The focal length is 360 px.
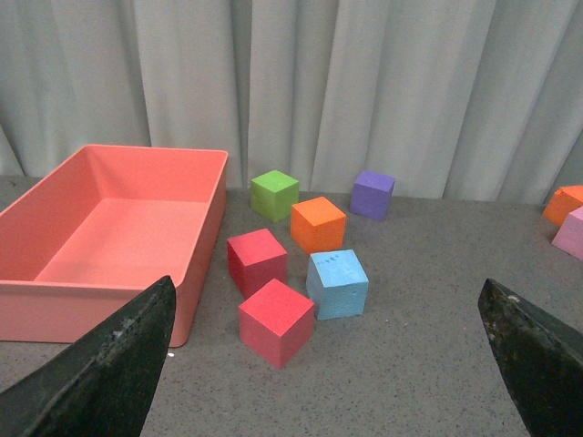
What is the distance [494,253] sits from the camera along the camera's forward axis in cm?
58.7

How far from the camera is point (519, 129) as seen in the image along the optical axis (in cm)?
64.4

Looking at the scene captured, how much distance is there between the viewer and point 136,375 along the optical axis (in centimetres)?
7.8

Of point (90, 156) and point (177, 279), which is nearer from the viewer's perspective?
point (177, 279)

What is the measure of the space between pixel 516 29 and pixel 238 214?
544mm

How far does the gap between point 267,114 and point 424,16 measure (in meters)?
0.291

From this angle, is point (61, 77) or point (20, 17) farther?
point (61, 77)

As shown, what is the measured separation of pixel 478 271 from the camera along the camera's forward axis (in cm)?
54.7

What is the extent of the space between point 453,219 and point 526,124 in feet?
0.694

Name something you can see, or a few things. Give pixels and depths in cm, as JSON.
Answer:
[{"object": "red bin", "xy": [205, 237], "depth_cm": 46.4}]

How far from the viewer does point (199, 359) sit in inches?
15.58

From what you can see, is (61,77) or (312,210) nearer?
(312,210)

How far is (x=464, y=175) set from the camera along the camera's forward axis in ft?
2.363

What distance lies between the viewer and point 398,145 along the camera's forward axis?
2.223 feet

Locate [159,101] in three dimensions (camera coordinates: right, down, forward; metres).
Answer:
(-0.232, -0.216, 0.639)

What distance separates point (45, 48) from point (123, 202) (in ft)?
0.931

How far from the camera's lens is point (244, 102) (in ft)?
2.157

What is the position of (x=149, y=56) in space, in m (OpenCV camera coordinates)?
(-0.234, -0.276, 0.597)
